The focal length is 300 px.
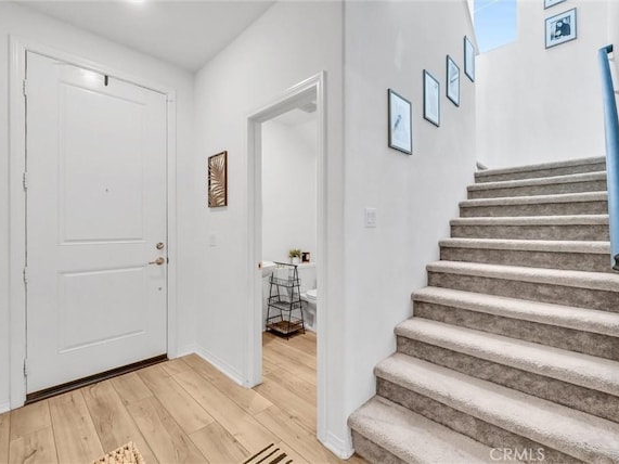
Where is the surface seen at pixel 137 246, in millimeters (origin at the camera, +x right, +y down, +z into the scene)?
(-1441, 123, 2570)

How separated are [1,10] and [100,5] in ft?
1.94

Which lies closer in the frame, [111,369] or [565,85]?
[111,369]

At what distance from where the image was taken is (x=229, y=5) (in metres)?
2.08

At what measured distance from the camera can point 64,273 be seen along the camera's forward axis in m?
2.25

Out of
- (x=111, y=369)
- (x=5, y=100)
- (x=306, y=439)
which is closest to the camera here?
(x=306, y=439)

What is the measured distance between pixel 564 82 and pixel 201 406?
503cm

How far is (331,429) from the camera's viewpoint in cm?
166

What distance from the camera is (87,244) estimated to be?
2329mm

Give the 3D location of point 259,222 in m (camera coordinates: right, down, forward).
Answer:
(-0.38, -0.07, 2.31)

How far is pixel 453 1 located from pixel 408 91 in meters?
1.63

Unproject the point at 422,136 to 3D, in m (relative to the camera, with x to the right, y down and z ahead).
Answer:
(0.84, -0.72, 2.24)

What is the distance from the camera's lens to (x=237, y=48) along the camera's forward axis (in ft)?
7.86

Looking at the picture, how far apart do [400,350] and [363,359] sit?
38cm

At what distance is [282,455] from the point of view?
1587 mm

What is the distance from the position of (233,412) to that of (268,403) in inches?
9.1

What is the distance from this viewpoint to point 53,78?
7.21 ft

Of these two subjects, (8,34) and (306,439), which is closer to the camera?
(306,439)

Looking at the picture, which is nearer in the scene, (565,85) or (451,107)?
(451,107)

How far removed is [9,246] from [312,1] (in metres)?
2.45

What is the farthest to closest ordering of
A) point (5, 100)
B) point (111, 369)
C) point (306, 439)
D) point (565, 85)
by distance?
point (565, 85) → point (111, 369) → point (5, 100) → point (306, 439)

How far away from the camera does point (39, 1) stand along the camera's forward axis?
2.04 metres

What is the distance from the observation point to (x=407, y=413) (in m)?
1.63
